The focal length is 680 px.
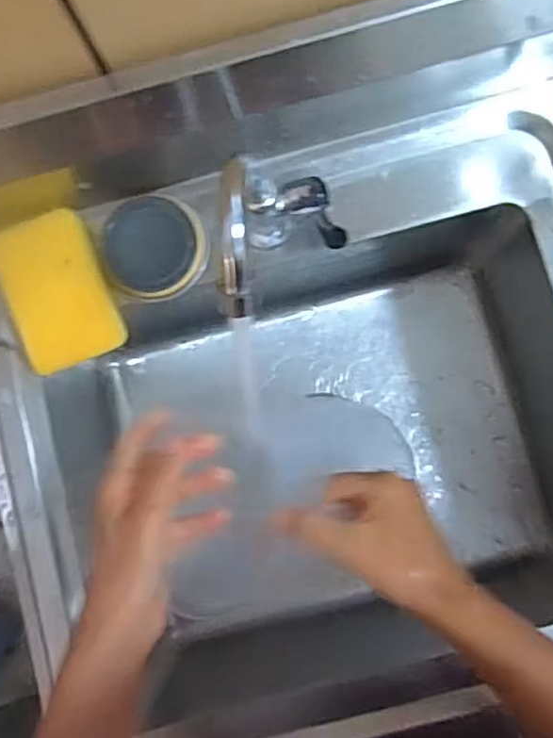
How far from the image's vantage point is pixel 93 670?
0.359 m

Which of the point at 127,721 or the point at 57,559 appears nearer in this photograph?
the point at 127,721

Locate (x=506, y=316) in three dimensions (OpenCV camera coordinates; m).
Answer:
(0.217, -0.052, 0.643)

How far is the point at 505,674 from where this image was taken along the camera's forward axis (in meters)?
0.382

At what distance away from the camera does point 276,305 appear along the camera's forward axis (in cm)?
71.4

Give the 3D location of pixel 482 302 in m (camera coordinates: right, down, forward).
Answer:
(0.209, -0.069, 0.687)

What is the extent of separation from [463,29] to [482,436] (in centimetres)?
38.0

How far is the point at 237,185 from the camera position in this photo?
13.37 inches

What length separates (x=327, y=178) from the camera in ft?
1.730

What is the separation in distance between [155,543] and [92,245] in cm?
24.7

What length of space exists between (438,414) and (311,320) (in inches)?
6.33

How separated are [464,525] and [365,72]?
0.441m

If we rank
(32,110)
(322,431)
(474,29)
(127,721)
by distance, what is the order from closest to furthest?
(127,721) → (32,110) → (474,29) → (322,431)

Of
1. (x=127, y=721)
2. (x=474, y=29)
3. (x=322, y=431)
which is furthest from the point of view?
(x=322, y=431)

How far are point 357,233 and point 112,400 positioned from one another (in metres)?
0.313

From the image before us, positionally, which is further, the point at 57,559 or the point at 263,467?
the point at 263,467

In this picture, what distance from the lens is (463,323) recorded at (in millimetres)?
703

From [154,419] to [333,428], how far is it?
25.6cm

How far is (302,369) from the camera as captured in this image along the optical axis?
70.3 centimetres

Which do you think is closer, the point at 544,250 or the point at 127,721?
the point at 127,721

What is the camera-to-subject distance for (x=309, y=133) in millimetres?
521

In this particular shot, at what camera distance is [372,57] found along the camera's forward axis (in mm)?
505

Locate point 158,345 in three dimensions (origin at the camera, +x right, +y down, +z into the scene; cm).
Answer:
(-12.5, -2.7, 72.4)
